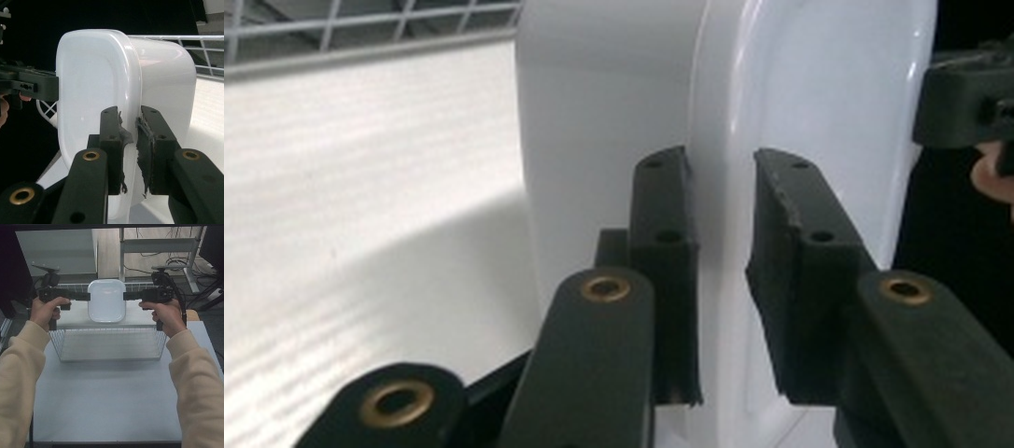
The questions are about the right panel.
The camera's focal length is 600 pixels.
Checking: how far is the tub at (815,92) from my camera right now? Use mm. A rough figure will do. Return JSON.
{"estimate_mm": 165}
Checking: how far is the spot at pixel (568,232) from my camera right now? Use mm. A rough figure will do. Return JSON.
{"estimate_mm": 188}
Checking: how far is the spot at pixel (601,61) from my camera right now? Use mm. A rough figure will do. Return JSON.
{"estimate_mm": 148}
Checking: how far is the spot at pixel (891,133) from my camera right now? Use mm. A rough figure will do. Return JSON.
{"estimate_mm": 199}
Checking: how far is the spot at pixel (699,166) from my camera right now? Use mm. A rough figure will do. Return JSON.
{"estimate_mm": 120}
Checking: how far is the spot at pixel (425,377) from my camera right now? Use mm. A rough figure will do. Return JSON.
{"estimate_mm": 63}
camera to the spot at pixel (590,17) distance pls
Use mm. A rough figure will do. Return JSON.
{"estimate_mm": 150}
